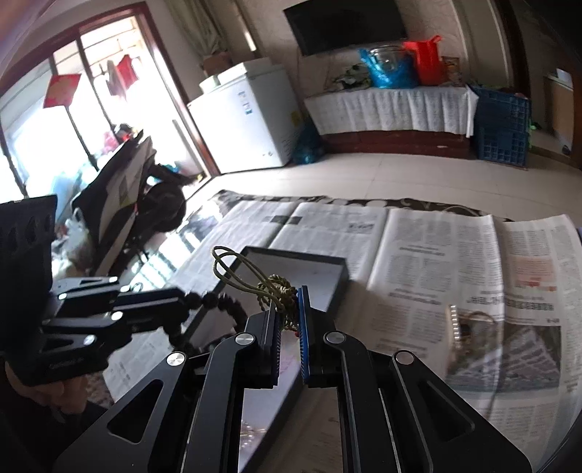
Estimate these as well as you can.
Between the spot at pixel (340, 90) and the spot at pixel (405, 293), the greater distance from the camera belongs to the spot at pixel (340, 90).
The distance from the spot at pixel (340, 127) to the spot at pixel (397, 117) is 0.45 metres.
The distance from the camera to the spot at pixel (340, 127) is 1.48 metres.
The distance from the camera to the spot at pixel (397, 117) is 1.19 metres.
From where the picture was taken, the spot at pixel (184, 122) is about 1.84 metres away.
